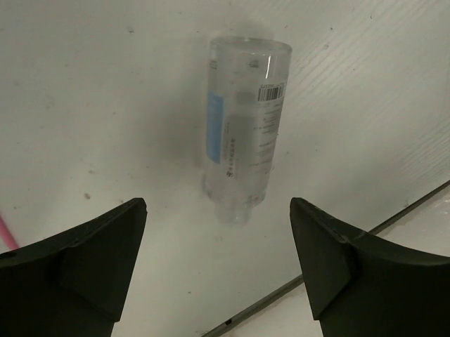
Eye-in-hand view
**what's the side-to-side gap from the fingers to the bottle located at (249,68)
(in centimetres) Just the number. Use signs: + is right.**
+1.6

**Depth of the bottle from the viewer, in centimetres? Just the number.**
12.5

